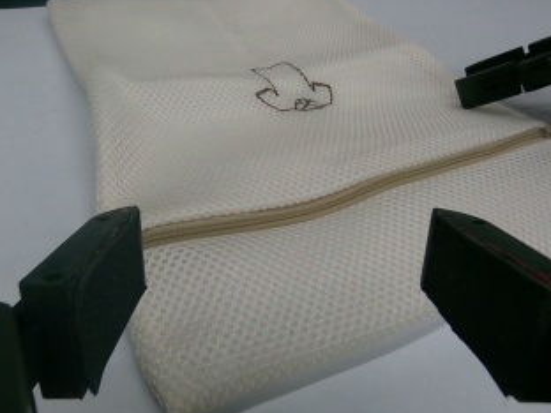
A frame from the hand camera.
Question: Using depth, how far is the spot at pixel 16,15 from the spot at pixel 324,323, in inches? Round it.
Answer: Roughly 15 in.

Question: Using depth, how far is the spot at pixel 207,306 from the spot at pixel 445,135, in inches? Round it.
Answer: Roughly 8 in.

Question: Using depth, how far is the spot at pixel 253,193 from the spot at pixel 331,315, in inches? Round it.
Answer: Roughly 3 in.

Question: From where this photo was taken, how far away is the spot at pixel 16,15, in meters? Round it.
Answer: Roughly 0.32 m.

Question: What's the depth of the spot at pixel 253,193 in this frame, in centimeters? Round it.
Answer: Roughly 21 cm.

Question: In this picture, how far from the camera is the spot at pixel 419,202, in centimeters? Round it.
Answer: Roughly 22 cm.

